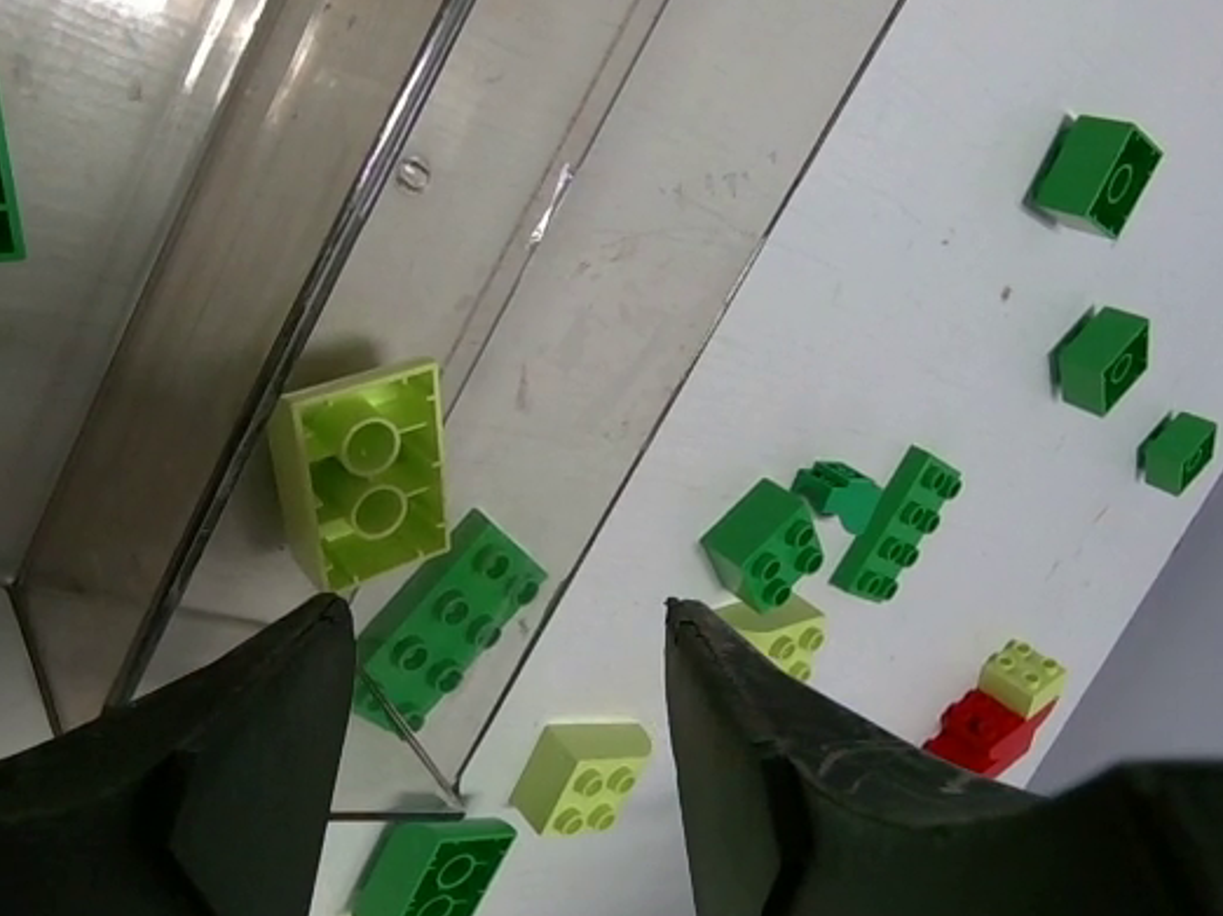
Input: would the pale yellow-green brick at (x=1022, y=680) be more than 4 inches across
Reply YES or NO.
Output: NO.
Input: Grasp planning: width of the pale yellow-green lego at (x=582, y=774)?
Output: Roughly 1.4 inches.
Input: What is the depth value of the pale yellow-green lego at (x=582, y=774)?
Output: Roughly 11.8 inches.
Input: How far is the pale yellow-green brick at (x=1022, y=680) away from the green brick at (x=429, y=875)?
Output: Roughly 14.9 inches.
